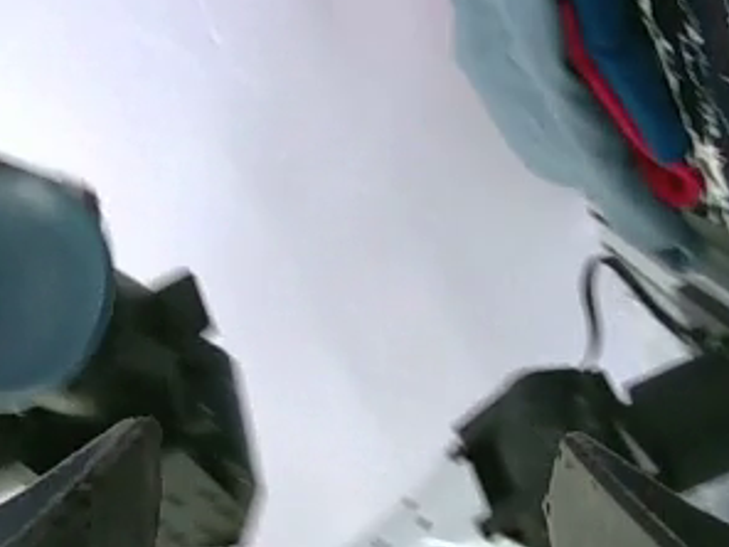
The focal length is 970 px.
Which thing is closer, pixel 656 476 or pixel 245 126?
pixel 656 476

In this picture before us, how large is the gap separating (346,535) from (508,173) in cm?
34.7

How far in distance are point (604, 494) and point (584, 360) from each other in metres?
0.701

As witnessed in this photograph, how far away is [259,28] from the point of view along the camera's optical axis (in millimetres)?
729

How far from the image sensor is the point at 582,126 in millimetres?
460

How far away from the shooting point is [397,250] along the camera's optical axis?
0.781m

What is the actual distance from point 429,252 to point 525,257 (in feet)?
0.258

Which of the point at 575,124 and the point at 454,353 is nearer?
the point at 575,124

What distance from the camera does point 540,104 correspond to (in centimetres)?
53.8

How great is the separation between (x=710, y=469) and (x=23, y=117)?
0.552 metres

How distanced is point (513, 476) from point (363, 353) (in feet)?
1.163

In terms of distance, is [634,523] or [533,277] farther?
[533,277]

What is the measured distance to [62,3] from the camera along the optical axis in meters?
0.718

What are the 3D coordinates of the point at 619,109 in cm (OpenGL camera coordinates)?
(11.9, 7.6, -45.4)

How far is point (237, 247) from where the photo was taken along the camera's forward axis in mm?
774

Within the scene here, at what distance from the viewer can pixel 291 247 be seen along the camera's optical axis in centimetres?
77.6

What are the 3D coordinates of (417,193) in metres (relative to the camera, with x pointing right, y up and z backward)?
(0.042, 0.063, -0.769)

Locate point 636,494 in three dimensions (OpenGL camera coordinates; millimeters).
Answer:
(32, -26, -112)

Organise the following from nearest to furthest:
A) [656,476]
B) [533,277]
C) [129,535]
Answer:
[129,535] → [656,476] → [533,277]

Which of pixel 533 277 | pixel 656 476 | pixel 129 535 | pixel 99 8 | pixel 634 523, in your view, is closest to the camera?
pixel 634 523

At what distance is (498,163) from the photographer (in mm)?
765

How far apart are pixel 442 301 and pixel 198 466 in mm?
458

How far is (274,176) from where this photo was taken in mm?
760
